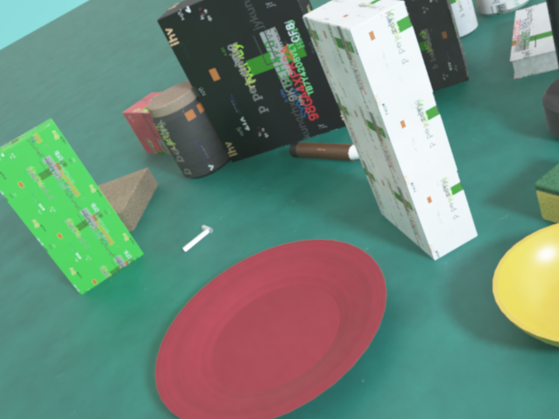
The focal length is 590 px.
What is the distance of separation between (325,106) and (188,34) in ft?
0.604

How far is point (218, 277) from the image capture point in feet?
1.743

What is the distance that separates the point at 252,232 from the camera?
613 millimetres

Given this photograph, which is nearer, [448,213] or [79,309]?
[448,213]

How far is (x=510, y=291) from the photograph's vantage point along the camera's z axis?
0.376 meters

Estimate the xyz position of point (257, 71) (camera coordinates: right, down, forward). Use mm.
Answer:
(-26, -166, 710)

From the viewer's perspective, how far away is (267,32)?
680 millimetres

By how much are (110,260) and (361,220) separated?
0.964 feet

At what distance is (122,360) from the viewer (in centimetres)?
52.3

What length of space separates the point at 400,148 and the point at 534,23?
399 millimetres

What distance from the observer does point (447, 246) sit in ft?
1.497

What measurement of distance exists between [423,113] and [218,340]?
242 mm

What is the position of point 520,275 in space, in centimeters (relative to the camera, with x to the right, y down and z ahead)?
(15.9, 4.4, 38.6)

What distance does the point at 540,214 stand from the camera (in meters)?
0.451

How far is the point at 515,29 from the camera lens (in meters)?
0.703

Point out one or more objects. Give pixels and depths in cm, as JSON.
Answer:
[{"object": "jar", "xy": [187, 131], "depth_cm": 74.9}, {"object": "box", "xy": [61, 205], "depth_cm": 61.9}]

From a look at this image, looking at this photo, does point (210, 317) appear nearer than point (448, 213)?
No
